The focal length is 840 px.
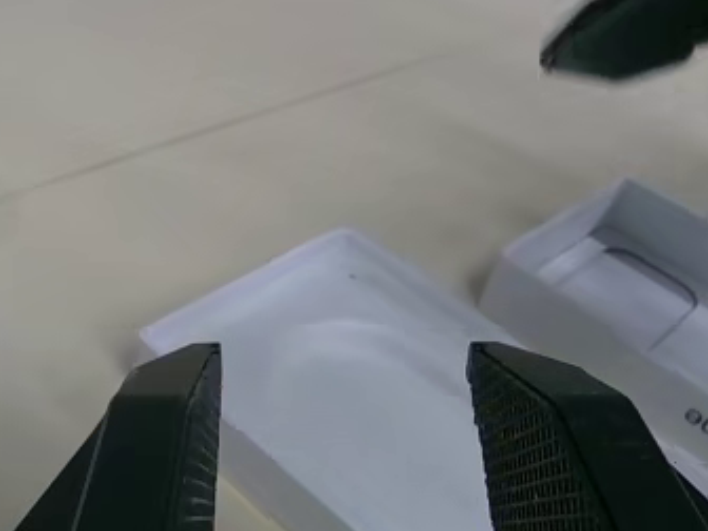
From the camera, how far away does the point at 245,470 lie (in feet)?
0.71

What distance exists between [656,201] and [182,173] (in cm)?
19.3

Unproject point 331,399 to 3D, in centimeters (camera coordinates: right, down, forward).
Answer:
(-0.7, 4.0, 24.9)

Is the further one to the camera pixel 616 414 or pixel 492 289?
pixel 492 289

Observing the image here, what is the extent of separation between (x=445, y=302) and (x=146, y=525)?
228mm

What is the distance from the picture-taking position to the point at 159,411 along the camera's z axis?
0.08m

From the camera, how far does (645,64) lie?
0.23 m

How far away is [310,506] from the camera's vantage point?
0.21 meters

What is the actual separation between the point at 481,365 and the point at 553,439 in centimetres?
2.4

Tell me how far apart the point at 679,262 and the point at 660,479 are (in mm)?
299

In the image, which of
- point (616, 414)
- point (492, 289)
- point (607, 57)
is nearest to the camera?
point (616, 414)

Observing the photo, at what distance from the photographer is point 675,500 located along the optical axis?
0.224 feet

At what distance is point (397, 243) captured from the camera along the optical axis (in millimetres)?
324

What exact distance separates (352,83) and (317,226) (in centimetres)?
13.3

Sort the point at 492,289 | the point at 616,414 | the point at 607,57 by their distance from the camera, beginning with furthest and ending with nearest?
the point at 492,289 > the point at 607,57 > the point at 616,414

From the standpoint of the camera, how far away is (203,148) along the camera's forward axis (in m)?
0.35

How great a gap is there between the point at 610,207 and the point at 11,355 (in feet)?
0.81

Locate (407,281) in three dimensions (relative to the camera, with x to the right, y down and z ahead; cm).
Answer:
(1.8, 0.6, 29.5)

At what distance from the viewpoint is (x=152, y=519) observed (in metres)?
0.06

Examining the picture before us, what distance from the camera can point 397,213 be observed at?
34.2 cm

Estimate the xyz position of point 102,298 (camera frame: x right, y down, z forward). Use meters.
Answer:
(-0.082, 0.011, 0.265)

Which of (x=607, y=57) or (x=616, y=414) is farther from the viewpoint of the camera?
(x=607, y=57)
